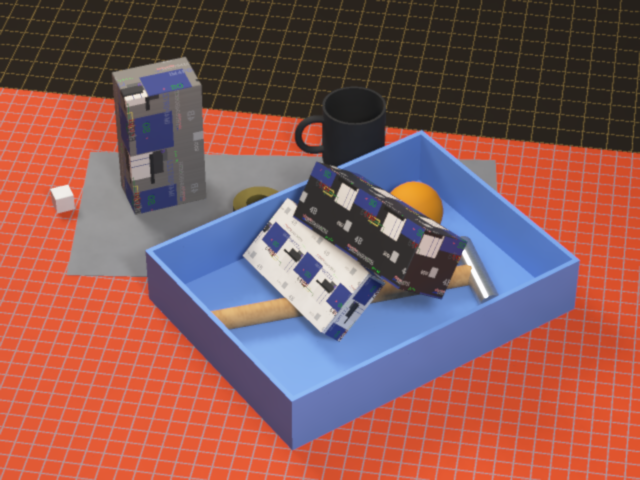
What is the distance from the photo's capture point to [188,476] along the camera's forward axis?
2144mm

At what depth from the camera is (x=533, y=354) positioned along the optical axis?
2289mm

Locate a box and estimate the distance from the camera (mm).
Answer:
(160, 135), 2414 mm

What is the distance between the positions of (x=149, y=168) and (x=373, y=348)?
37.3 centimetres

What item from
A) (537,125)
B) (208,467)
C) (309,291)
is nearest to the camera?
(208,467)

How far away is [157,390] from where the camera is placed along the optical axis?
2.24m

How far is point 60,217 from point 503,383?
0.60 m

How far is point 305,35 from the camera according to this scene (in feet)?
14.13

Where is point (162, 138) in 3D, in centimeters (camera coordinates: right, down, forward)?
(-19.0, -12.2, 241.7)

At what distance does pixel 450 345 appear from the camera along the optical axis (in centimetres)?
224.0

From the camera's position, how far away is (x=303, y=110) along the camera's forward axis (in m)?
4.10

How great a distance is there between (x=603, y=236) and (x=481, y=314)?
27.8cm

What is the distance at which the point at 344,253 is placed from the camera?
7.505ft

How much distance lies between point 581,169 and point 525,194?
0.297ft

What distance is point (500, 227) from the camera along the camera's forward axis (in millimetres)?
2406

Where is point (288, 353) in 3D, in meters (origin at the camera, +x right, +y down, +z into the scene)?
(-0.036, 0.129, 2.284)

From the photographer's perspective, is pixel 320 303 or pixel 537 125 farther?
pixel 537 125
